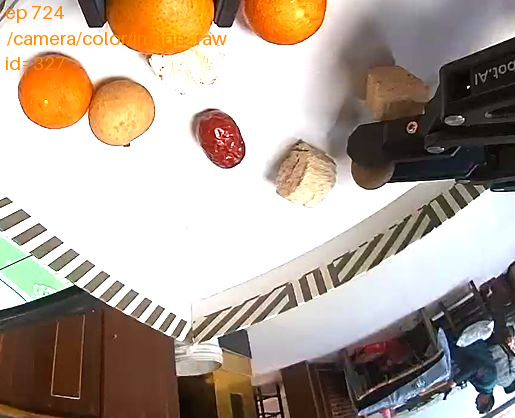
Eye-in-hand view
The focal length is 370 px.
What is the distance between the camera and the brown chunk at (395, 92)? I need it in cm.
15.5 centimeters
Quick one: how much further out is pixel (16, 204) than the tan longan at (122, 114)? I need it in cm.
2.3 centimeters
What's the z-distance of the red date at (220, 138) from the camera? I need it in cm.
15.9 centimeters
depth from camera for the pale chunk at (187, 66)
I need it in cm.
13.0 centimeters
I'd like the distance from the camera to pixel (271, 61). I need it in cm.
15.2 centimeters
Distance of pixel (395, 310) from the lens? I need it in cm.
300.0 centimeters
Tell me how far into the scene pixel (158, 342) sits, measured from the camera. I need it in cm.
152.1 centimeters
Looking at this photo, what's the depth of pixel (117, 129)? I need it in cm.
13.4 centimeters
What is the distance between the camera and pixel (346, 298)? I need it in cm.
243.0 centimeters
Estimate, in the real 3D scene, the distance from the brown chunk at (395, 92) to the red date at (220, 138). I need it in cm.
8.2 centimeters
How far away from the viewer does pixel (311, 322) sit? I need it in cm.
259.9 centimeters
